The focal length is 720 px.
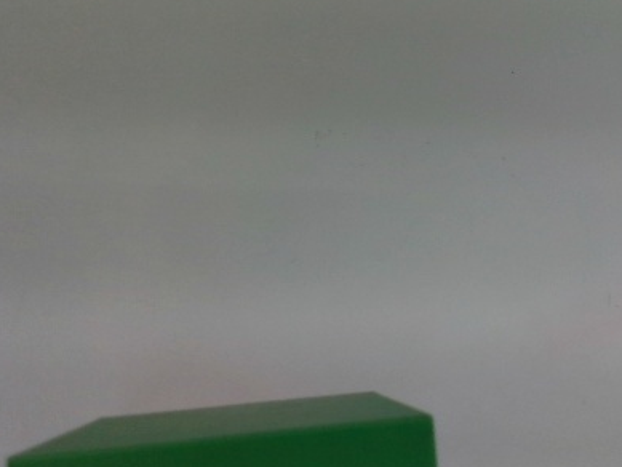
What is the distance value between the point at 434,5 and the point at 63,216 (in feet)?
0.42

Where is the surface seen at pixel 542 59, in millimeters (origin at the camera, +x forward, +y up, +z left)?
(222, 54, -72)

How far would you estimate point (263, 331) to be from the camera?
0.711 feet

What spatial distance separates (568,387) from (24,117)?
0.594 feet

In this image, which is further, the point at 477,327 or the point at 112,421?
the point at 477,327

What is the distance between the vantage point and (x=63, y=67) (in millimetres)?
224

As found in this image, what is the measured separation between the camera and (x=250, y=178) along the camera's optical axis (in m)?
0.22

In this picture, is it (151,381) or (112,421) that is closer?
(112,421)

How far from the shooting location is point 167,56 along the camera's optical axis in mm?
224

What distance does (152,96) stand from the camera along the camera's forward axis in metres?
0.22

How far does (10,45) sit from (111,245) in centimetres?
6.7

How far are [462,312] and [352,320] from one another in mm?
34

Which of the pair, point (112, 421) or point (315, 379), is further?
point (315, 379)

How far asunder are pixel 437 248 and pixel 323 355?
0.05 meters

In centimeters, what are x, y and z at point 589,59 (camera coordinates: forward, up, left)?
(22.1, 5.4, -8.7)

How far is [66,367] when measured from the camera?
0.712 feet

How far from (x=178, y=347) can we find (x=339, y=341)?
1.86 inches

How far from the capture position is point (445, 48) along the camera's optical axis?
0.22m

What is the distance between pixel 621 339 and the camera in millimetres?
214

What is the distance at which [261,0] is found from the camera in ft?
0.74

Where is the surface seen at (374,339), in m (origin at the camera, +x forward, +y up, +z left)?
(0.216, -0.032, -0.019)
